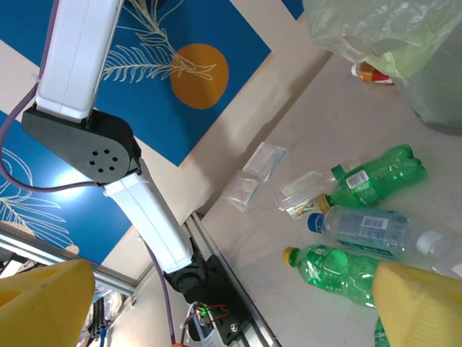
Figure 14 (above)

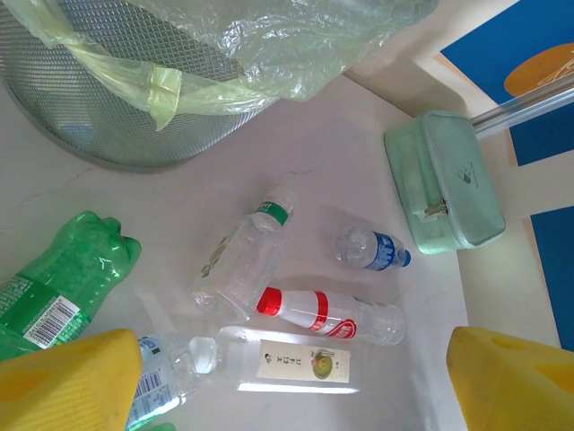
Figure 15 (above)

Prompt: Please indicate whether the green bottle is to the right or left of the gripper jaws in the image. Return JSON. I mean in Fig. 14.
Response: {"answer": "right"}

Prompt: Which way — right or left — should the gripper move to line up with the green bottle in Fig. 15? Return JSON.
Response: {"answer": "left"}

